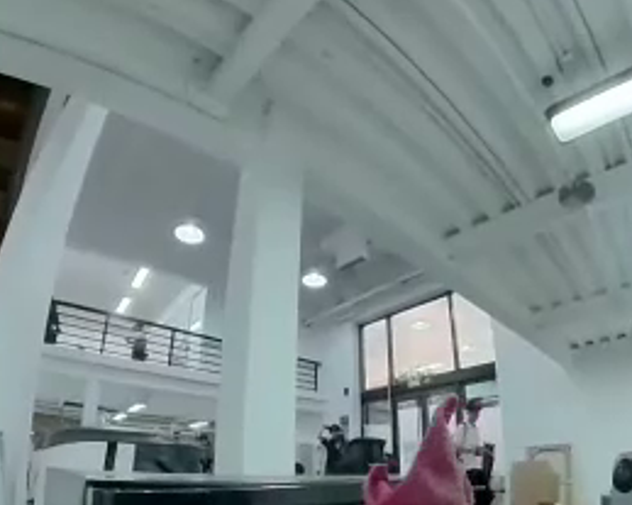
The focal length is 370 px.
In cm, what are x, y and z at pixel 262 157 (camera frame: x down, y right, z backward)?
(-44.1, -24.3, -175.9)

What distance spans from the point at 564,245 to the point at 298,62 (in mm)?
2436

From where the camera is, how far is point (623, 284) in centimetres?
315.4

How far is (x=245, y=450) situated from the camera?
1070 mm

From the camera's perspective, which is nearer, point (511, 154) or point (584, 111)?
point (584, 111)

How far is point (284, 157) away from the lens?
1.845m

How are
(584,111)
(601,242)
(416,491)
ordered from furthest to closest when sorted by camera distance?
(601,242), (584,111), (416,491)

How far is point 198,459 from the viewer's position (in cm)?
134.2

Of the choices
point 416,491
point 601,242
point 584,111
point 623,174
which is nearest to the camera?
point 416,491

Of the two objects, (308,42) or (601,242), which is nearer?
(308,42)

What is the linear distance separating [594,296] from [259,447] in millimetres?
3894

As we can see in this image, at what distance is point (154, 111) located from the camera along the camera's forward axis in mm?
1631

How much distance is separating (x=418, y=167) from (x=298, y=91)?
0.846 m

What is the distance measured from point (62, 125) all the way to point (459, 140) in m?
1.939

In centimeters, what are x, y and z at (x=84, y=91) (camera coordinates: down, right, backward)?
(-74.5, -96.9, -149.2)

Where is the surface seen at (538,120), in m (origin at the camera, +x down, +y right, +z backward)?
(-0.771, 1.160, -1.879)

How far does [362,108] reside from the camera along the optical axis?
1.961 m

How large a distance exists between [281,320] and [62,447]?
3.295 ft

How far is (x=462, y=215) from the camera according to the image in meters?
2.634

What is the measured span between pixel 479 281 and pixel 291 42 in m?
2.276

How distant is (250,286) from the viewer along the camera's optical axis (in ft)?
4.634

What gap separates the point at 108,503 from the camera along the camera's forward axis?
6.21 inches

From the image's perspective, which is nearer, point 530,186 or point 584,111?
point 584,111
